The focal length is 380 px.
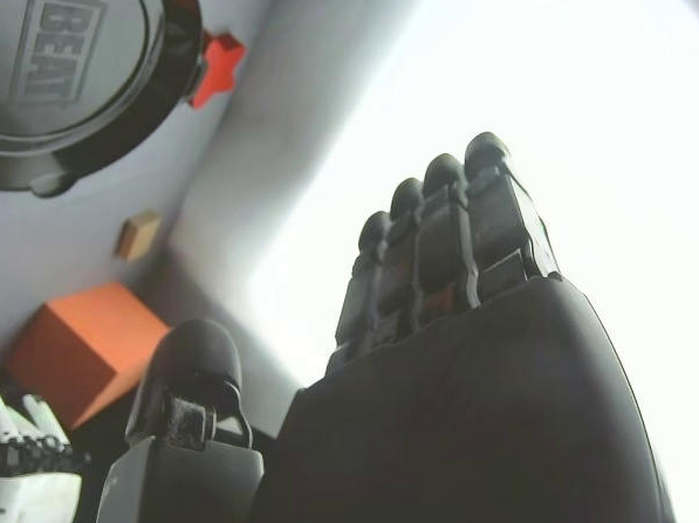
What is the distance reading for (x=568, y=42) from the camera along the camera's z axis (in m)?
0.29

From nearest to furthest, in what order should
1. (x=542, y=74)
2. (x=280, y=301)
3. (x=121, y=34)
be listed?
(x=121, y=34), (x=542, y=74), (x=280, y=301)

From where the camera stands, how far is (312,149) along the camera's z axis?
1.280ft

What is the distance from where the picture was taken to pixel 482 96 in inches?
12.91

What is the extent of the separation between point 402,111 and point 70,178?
257 millimetres

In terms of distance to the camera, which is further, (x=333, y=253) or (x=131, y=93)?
(x=333, y=253)

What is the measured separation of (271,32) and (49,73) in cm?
19.0

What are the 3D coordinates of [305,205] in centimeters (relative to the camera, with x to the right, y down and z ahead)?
(-4.8, -6.0, 42.1)

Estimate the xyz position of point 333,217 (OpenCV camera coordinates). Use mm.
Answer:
(-17, -48, 419)

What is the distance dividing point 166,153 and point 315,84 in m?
0.15

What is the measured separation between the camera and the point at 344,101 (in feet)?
1.18

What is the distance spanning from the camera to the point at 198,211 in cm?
46.1

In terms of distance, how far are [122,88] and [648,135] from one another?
0.39m

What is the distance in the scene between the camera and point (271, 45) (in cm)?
35.3

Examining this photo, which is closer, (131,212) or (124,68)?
(124,68)

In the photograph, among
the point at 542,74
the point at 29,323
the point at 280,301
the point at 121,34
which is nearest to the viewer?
the point at 121,34

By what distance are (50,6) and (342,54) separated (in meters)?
0.21

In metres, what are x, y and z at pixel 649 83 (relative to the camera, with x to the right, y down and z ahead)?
(0.231, -0.138, 0.289)

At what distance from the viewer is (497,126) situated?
0.34 meters

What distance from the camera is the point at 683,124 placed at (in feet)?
0.96

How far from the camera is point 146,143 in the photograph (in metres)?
0.33

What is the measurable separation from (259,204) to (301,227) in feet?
0.17

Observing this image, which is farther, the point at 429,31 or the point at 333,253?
the point at 333,253
